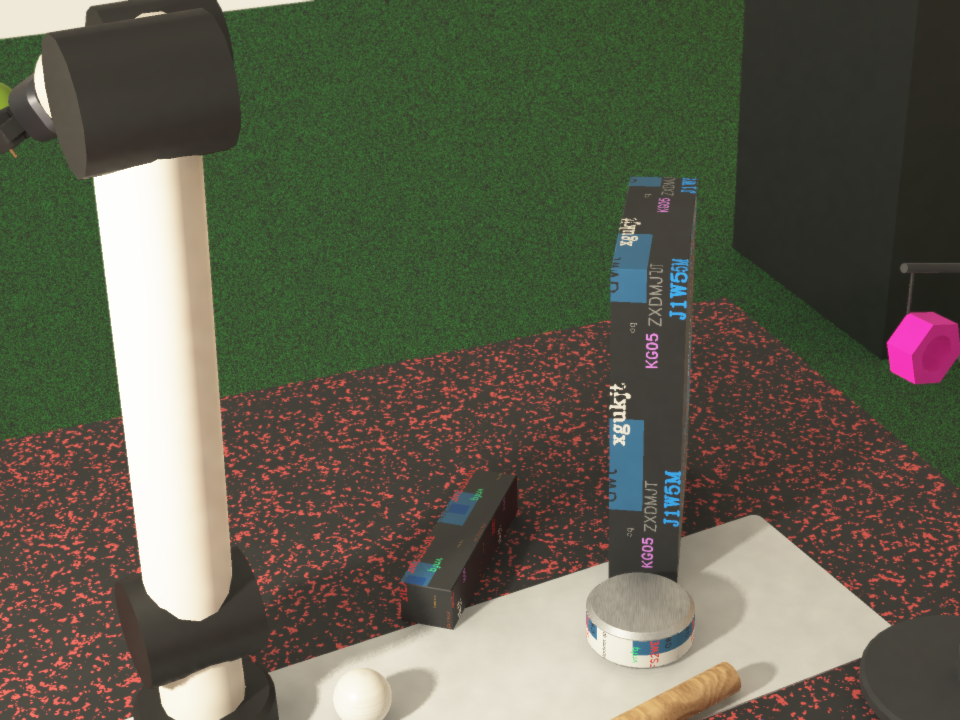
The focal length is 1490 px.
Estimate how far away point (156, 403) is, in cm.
89.7
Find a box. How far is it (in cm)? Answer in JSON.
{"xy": [459, 549], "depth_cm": 122.7}
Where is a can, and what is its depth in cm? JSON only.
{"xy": [640, 620], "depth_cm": 114.2}
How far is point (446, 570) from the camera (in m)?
1.201
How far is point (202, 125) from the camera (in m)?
0.794
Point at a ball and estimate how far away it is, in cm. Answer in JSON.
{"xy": [362, 695], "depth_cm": 107.5}
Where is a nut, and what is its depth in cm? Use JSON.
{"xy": [924, 347], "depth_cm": 89.0}
